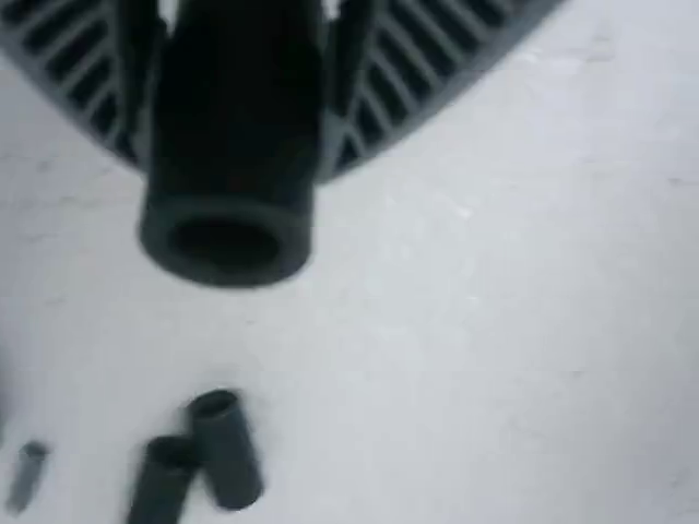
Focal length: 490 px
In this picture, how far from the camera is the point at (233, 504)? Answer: 9.4 inches.
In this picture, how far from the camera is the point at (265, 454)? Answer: 10.0 inches.
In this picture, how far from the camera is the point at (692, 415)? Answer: 9.5 inches.
